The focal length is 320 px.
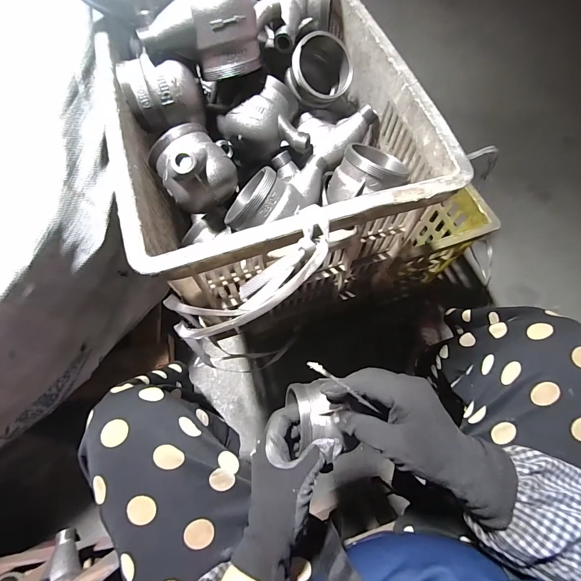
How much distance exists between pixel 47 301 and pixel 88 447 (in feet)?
0.637

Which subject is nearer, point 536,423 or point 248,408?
point 536,423

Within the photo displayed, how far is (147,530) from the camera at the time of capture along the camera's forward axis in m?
0.316

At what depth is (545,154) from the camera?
1.268 meters

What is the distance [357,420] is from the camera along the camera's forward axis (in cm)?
30.8

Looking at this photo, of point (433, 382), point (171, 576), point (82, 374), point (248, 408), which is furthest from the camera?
point (248, 408)

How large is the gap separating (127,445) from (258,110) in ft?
1.290

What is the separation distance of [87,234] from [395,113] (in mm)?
422

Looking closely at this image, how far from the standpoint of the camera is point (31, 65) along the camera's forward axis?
1.442ft

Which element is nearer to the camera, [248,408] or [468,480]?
[468,480]

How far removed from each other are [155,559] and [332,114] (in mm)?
544

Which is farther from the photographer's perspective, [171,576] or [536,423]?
[536,423]

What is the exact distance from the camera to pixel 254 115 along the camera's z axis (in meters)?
0.380

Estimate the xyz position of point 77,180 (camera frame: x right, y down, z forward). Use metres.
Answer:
(-0.270, -0.141, 0.410)

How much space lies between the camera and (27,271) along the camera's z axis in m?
0.373

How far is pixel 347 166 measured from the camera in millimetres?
361

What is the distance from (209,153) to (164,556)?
399 mm

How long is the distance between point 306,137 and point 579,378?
16.55 inches

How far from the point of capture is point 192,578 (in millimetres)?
309

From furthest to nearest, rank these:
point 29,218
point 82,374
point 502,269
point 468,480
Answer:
point 502,269 → point 82,374 → point 29,218 → point 468,480

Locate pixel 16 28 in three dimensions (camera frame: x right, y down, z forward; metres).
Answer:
(-0.361, -0.347, 0.417)

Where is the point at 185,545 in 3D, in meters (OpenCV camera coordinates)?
(-0.096, 0.235, 0.315)

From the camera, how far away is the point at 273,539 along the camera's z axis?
29.7cm
